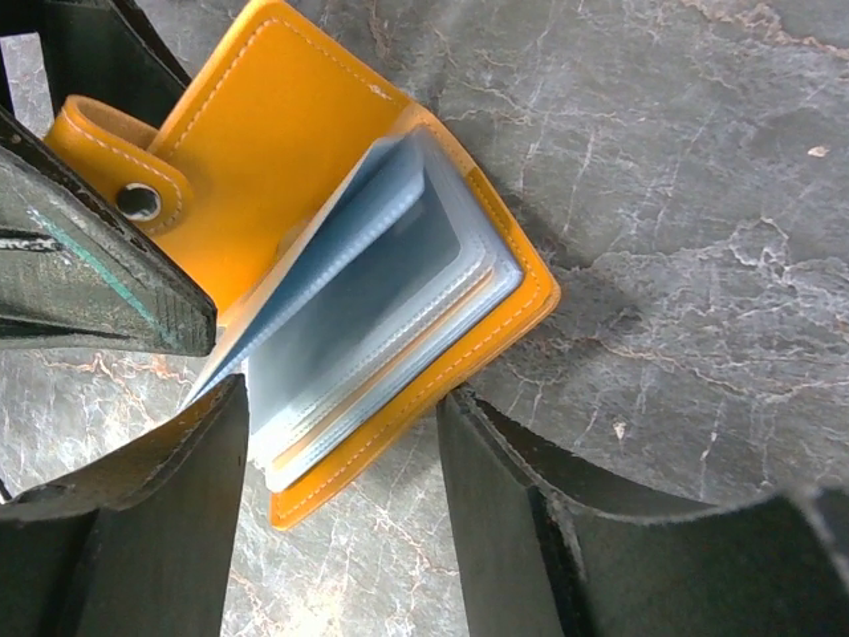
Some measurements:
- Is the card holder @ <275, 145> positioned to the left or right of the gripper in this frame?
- left
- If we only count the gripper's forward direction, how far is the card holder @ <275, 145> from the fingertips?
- 36 millimeters
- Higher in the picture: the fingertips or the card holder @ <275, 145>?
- the card holder @ <275, 145>
